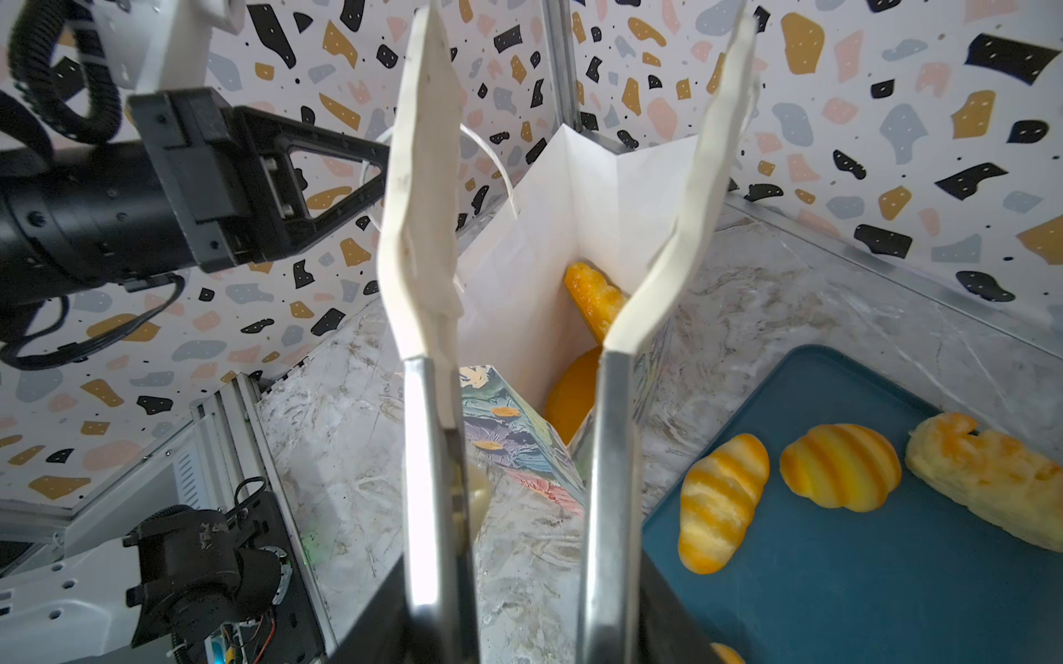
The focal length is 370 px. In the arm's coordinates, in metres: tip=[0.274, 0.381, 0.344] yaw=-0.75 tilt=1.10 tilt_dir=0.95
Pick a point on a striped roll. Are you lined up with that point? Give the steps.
Striped roll: at (721, 499)
Where the gripper would land if lowered vertically: (526, 542)
Offset right in the image ~ 0.115 m
Offset up in the image ~ 0.067 m
Image right, in the arm's axes = (cos(yaw), sin(yaw)) = (cos(-0.75), sin(-0.75)) = (0.732, -0.682)
Image up, in the arm's axes = (-sin(yaw), cos(yaw)) = (0.682, 0.732)
Move = offset right * image right + offset up * image up = 0.115 * (0.732, -0.682) + 0.067 * (0.682, 0.732) = (0.130, -0.029) m
New position = tip + move = (0.274, 0.381) + (0.130, -0.029) = (0.404, 0.352) m
Distance to move = sqrt(0.130**2 + (-0.029)**2) = 0.133 m
Lined up (within 0.02 m)? 0.133 >= 0.02, so no
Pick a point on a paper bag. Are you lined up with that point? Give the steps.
Paper bag: at (535, 275)
Where the gripper would land if lowered vertically: (526, 542)
Offset right in the image ~ -0.020 m (measured in the arm's xy plane; from this camera angle, the point appears right of the landing spot)
Offset up in the image ~ 0.193 m
Image right, in the arm's axes = (cos(yaw), sin(yaw)) = (cos(-0.75), sin(-0.75)) = (0.732, -0.682)
Image up, in the arm's axes = (-sin(yaw), cos(yaw)) = (0.682, 0.732)
Move = offset right * image right + offset up * image up = -0.020 * (0.732, -0.682) + 0.193 * (0.682, 0.732) = (0.117, 0.155) m
New position = tip + move = (0.274, 0.381) + (0.117, 0.155) = (0.391, 0.536) m
Distance to move = sqrt(0.117**2 + 0.155**2) = 0.194 m
Lined up (within 0.02 m)? 0.194 >= 0.02, so no
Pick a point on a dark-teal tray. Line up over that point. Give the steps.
Dark-teal tray: at (862, 574)
Where the gripper would land if lowered vertically: (526, 542)
Offset right in the image ~ 0.217 m
Offset up in the image ~ 0.016 m (measured in the arm's xy plane; from this camera angle, the point appears below the landing spot)
Image right, in the arm's axes = (cos(yaw), sin(yaw)) = (cos(-0.75), sin(-0.75)) = (0.732, -0.682)
Image up, in the arm's axes = (-sin(yaw), cos(yaw)) = (0.682, 0.732)
Move = offset right * image right + offset up * image up = 0.217 * (0.732, -0.682) + 0.016 * (0.682, 0.732) = (0.170, -0.136) m
New position = tip + move = (0.274, 0.381) + (0.170, -0.136) = (0.444, 0.245) m
Distance to move = sqrt(0.170**2 + (-0.136)**2) = 0.218 m
Lined up before the move (within 0.02 m)? 0.218 >= 0.02, so no
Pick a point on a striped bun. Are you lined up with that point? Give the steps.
Striped bun: at (840, 466)
Where the gripper would land if lowered vertically: (526, 542)
Offset right in the image ~ 0.213 m
Offset up in the image ~ 0.087 m
Image right, in the arm's axes = (cos(yaw), sin(yaw)) = (cos(-0.75), sin(-0.75)) = (0.732, -0.682)
Image up, in the arm's axes = (-sin(yaw), cos(yaw)) = (0.682, 0.732)
Move = offset right * image right + offset up * image up = 0.213 * (0.732, -0.682) + 0.087 * (0.682, 0.732) = (0.215, -0.082) m
New position = tip + move = (0.274, 0.381) + (0.215, -0.082) = (0.489, 0.299) m
Distance to move = sqrt(0.215**2 + (-0.082)**2) = 0.230 m
Lined up (within 0.02 m)? 0.230 >= 0.02, so no
